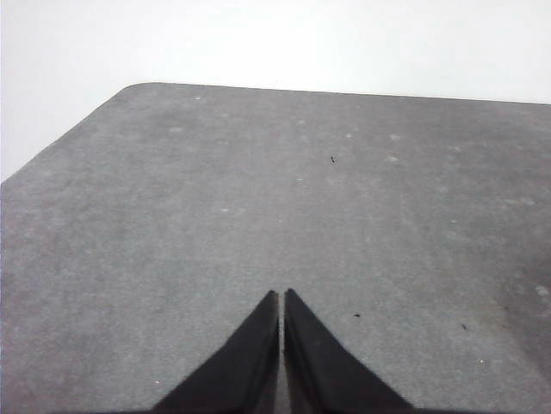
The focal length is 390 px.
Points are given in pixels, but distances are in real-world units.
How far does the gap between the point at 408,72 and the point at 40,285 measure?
0.642 meters

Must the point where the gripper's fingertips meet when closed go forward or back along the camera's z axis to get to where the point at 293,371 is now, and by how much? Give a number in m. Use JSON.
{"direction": "back", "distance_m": 0.022}

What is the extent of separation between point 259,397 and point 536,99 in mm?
821

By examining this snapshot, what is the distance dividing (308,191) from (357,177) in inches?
2.67

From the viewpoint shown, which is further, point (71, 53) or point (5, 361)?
point (71, 53)

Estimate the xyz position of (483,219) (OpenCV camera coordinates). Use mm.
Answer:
(195, 12, 380)

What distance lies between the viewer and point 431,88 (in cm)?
70.6

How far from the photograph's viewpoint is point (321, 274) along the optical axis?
0.304m

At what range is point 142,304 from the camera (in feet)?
0.892

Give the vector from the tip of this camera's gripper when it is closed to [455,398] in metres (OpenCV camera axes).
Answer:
(0.098, 0.078, 0.100)

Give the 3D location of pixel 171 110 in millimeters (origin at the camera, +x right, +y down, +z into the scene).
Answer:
(-168, -147, 599)

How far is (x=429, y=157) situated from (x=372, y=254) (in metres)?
0.226

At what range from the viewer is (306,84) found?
707 mm

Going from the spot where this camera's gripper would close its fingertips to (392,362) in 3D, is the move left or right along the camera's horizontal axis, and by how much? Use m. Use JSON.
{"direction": "right", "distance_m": 0.066}

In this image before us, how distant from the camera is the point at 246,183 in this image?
1.382 feet

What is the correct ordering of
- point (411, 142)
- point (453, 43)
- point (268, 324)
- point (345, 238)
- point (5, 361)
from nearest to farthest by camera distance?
1. point (268, 324)
2. point (5, 361)
3. point (345, 238)
4. point (411, 142)
5. point (453, 43)

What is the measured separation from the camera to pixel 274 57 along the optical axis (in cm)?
68.2

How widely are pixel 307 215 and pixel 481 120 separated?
16.04 inches

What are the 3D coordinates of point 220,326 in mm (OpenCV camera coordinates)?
(-40, 79, 259)

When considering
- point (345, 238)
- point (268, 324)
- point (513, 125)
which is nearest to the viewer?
point (268, 324)

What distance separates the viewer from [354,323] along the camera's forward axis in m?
0.265

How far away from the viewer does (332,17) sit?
64.7cm

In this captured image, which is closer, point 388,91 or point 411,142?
point 411,142

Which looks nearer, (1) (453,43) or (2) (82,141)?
(2) (82,141)

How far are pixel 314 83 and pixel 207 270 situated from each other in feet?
1.634

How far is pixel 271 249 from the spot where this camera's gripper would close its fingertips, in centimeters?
20.5

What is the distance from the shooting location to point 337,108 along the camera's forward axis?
0.638m
